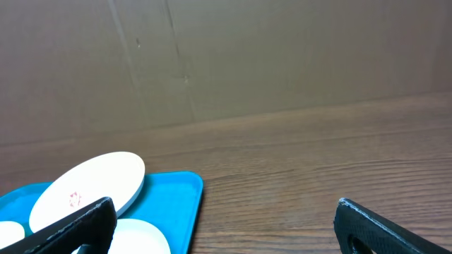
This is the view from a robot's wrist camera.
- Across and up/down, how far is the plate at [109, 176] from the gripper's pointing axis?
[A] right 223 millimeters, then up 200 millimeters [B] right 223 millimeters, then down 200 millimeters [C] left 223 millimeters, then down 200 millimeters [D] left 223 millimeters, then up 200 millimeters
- [C] left 223 millimeters, then down 200 millimeters
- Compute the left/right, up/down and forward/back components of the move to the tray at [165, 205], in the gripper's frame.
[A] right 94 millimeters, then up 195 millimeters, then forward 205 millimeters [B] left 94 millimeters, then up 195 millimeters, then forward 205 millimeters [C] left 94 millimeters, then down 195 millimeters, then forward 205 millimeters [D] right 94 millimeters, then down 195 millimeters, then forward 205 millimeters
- [C] left 94 millimeters, then down 195 millimeters, then forward 205 millimeters
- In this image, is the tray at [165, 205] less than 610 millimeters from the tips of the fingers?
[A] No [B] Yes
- [B] Yes
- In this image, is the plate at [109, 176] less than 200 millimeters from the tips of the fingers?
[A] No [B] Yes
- [A] No
